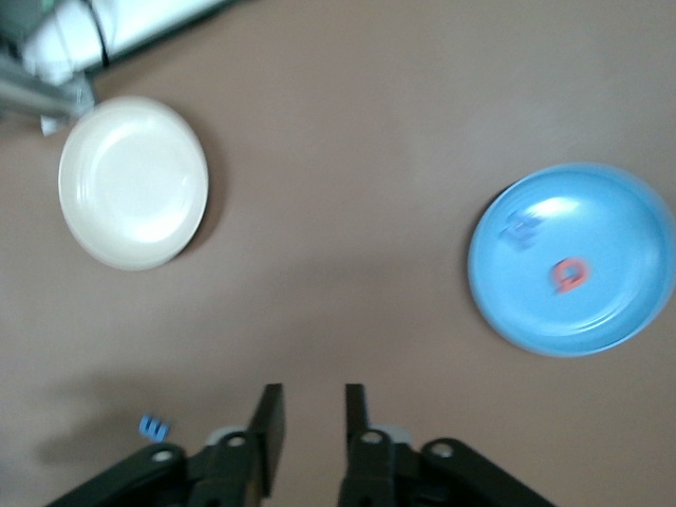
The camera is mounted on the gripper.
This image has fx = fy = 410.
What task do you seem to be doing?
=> I seem to be sorting small letter- or number-shaped pieces onto dishes.
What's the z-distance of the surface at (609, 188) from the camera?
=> about 41.5 centimeters
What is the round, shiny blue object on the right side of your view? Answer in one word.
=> Plate
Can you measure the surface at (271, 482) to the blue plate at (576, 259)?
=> about 41.3 centimeters
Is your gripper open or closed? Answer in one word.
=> Open
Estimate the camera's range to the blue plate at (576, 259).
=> about 43.5 centimeters
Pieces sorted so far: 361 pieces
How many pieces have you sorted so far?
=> 361 pieces
